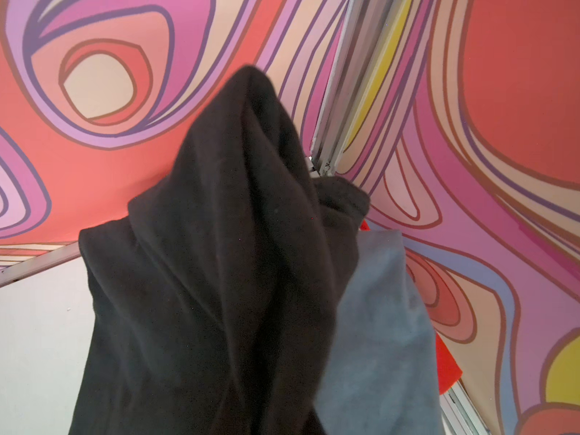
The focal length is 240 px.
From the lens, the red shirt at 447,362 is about 26.5 cm away.
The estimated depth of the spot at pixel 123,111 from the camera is 22.5 cm.
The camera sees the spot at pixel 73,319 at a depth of 27.4 cm.
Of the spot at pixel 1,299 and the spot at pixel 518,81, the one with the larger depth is the spot at pixel 1,299.
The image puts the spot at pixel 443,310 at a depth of 32.3 cm.
